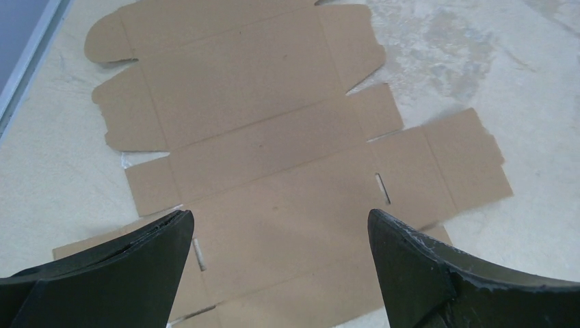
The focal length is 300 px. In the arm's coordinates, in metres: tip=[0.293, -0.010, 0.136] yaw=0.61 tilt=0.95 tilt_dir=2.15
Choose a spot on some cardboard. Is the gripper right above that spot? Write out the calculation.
Cardboard: at (284, 63)
Going straight down, the gripper lands at: (278, 210)
Offset right in the image ~ 0.004 m
Offset up in the image ~ 0.137 m
Image right, in the arm's axes = (cos(yaw), sin(yaw)) = (cos(0.61), sin(0.61)) = (0.820, 0.573)
Image up, in the arm's axes = (-sin(yaw), cos(yaw)) = (-0.573, 0.820)
Move = offset right * image right + offset up * image up = 0.004 * (0.820, 0.573) + 0.137 * (-0.573, 0.820) = (-0.075, 0.115) m
Target = tip + move = (0.293, -0.010) + (-0.075, 0.115) = (0.218, 0.105) m
Distance to move = sqrt((-0.075)**2 + 0.115**2) = 0.137 m
Lined up (within 0.02 m)? 0.137 >= 0.02, so no
